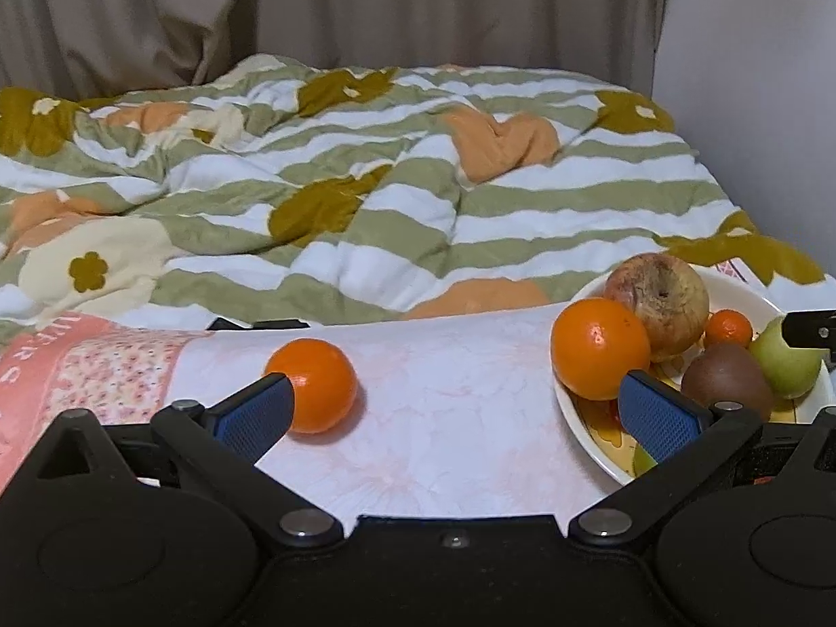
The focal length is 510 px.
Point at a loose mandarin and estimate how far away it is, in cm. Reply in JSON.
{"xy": [316, 393], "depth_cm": 27.0}
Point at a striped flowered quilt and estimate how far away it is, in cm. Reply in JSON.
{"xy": [356, 183], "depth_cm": 78.1}
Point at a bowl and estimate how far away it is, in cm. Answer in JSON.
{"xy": [753, 295], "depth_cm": 33.4}
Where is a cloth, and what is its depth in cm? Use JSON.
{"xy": [458, 421], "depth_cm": 29.7}
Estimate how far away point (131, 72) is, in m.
1.081
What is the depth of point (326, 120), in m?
0.977
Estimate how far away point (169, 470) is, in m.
0.087
